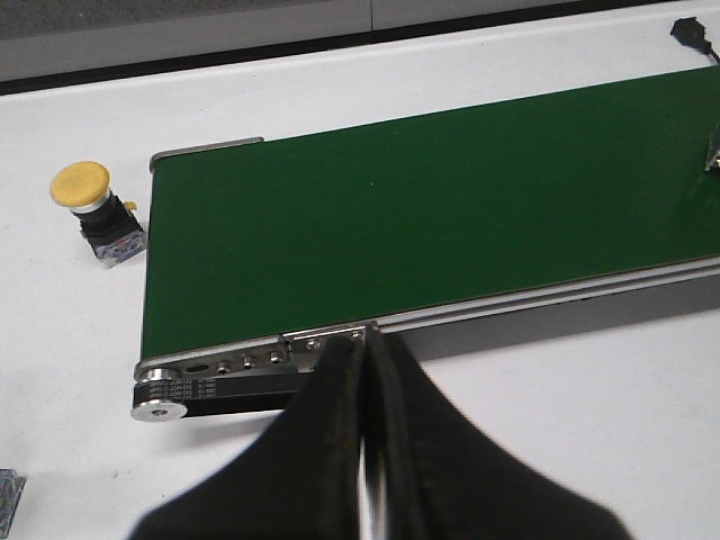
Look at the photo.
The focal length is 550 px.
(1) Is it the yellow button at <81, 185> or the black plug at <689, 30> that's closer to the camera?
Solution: yellow button
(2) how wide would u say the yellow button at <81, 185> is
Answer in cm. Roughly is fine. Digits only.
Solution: 4
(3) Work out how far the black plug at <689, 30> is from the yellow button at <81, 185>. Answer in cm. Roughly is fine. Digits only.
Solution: 54
